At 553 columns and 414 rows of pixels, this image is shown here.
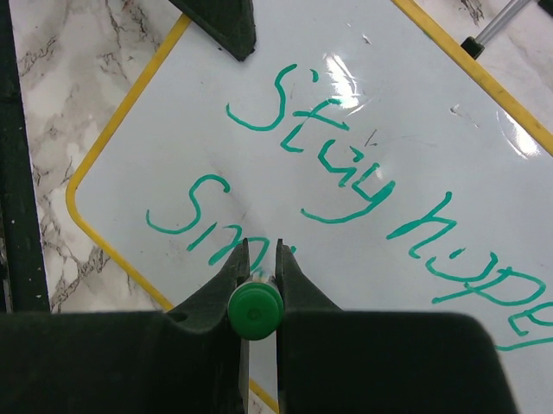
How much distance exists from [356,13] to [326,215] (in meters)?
0.099

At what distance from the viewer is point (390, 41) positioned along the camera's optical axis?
0.514ft

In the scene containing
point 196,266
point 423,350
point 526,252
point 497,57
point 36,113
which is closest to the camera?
point 423,350

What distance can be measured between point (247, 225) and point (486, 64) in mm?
247

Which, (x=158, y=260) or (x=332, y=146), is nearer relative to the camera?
(x=332, y=146)

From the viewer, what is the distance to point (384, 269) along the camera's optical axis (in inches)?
7.29

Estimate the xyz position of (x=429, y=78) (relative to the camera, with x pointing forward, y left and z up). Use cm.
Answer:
(15.7, -7.1, 6.1)

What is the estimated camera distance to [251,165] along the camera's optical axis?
0.185 meters

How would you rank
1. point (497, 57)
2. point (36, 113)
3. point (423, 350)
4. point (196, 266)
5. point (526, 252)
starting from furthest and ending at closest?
point (497, 57) → point (36, 113) → point (196, 266) → point (526, 252) → point (423, 350)

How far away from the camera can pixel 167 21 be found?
274mm

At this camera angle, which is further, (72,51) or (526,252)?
(72,51)

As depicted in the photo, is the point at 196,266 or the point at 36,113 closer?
the point at 196,266

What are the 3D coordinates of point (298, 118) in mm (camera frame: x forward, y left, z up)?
(175, -10, 47)

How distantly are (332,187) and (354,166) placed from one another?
16 mm

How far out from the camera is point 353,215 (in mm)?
182

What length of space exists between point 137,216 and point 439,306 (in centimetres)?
18.0

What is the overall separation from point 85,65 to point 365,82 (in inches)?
8.83

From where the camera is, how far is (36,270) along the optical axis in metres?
0.244

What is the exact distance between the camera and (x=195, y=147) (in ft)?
0.614

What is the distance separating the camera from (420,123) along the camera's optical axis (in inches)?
6.45

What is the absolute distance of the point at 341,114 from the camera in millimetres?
170

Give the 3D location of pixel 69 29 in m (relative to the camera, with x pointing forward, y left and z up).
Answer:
(0.269, 0.168, 0.144)

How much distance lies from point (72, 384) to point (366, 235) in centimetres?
16.4
